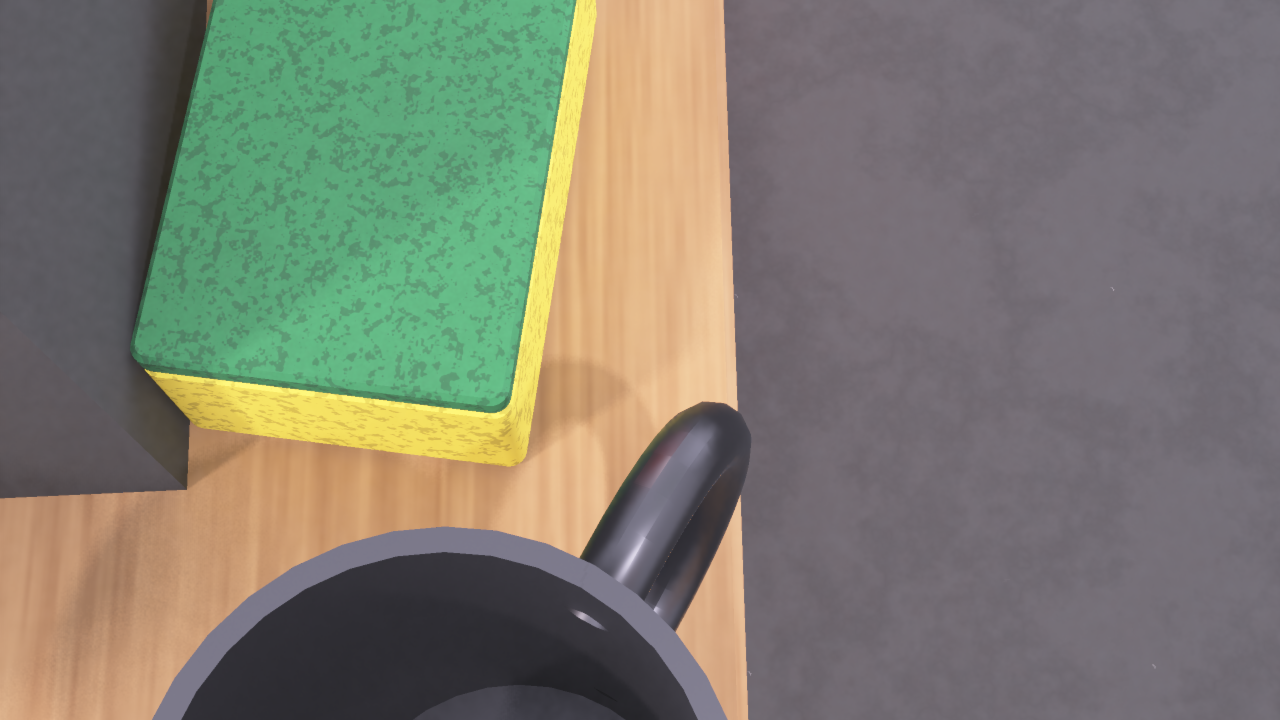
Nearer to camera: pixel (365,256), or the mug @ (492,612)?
mug @ (492,612)
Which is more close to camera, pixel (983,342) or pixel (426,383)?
pixel (426,383)
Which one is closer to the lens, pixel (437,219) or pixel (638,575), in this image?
pixel (638,575)
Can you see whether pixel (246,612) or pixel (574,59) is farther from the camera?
pixel (574,59)
